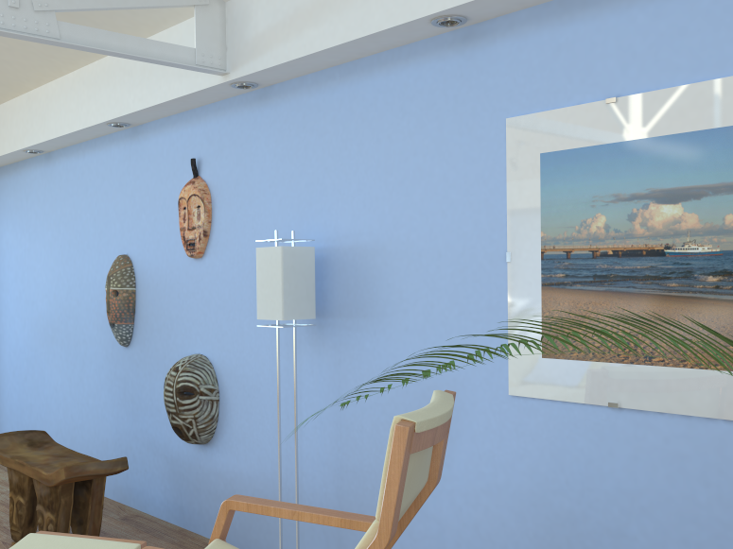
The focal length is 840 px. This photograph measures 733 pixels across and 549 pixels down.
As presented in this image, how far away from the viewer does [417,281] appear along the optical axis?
318cm

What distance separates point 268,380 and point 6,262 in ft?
10.7

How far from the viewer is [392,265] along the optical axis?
3269 mm

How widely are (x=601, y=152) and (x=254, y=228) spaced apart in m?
1.80

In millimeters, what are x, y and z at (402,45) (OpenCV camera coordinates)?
(135, -871, 3230)

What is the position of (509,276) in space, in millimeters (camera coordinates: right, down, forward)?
(481, 7, 2866)

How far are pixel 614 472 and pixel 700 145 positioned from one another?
1004 millimetres

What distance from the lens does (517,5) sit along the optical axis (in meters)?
2.79

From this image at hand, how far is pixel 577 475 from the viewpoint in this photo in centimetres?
269

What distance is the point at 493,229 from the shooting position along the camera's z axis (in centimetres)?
292

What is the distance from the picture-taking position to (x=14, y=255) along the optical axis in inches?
238

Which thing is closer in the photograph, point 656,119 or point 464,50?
point 656,119

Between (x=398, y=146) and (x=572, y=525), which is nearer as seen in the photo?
(x=572, y=525)

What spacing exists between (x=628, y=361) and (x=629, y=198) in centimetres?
49

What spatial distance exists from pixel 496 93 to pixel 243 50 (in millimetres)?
1259

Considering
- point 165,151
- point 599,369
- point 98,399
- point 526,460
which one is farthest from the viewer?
point 98,399

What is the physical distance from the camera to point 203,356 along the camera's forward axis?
421 centimetres

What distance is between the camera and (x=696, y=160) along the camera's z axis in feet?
7.91

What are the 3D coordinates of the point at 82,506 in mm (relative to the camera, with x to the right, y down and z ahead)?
(-1374, 1127, 3973)

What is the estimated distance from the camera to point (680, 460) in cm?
245

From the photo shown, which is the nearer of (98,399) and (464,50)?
(464,50)

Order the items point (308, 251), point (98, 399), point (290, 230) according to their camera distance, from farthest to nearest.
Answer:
1. point (98, 399)
2. point (290, 230)
3. point (308, 251)

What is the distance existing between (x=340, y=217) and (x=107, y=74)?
189 centimetres
